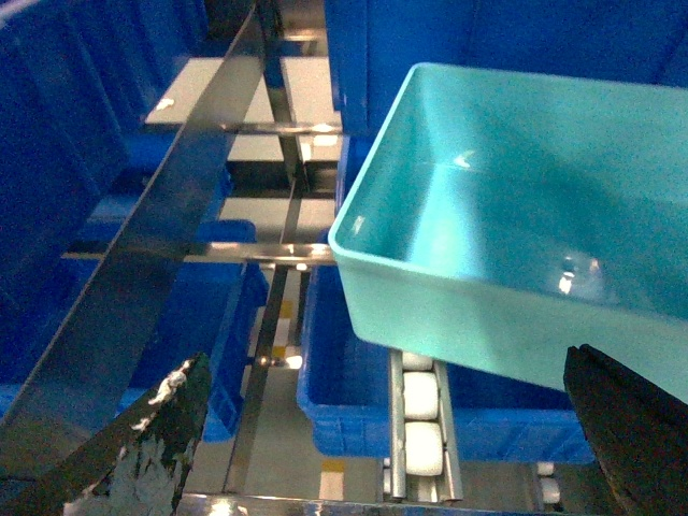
Q1. What's the range from the camera to the point at (507, 129), in millimetres? Just the number.
A1. 399

Q2. Which of the bin at (516, 226) or the point at (52, 398) is the shorter distance from the camera?
A2. point at (52, 398)

Q3. Distance from the point at (514, 228) to the bin at (516, 226), in millimetres? Just the number.
A3. 3

Q4. Is the point at (153, 409) at a shallower depth than the point at (438, 276)?
A4. Yes

Q5. Do you think the point at (435, 490) or the point at (90, 71) is closer to the camera?
A5. point at (435, 490)

